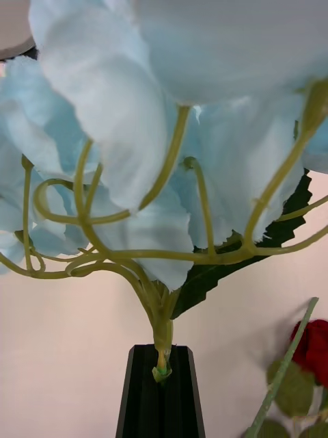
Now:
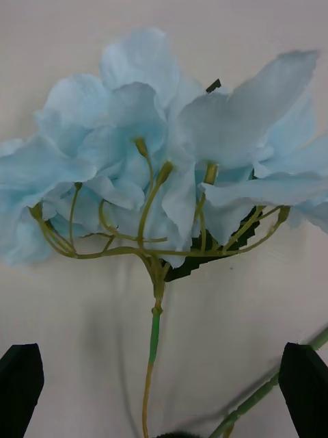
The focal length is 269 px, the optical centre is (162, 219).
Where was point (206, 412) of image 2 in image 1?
out of view
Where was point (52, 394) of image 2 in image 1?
out of view
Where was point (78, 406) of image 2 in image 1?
out of view
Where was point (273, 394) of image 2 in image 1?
out of view
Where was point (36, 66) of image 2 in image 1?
out of view
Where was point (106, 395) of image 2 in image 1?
out of view
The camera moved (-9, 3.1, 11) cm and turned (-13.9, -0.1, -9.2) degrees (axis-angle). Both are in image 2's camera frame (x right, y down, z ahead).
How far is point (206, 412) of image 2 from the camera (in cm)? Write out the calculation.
Match in image 1: out of view, so can't triangulate
Depth by eye: about 18.1 cm
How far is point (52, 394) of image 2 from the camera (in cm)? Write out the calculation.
Match in image 1: out of view, so can't triangulate
Depth by eye: about 15.9 cm
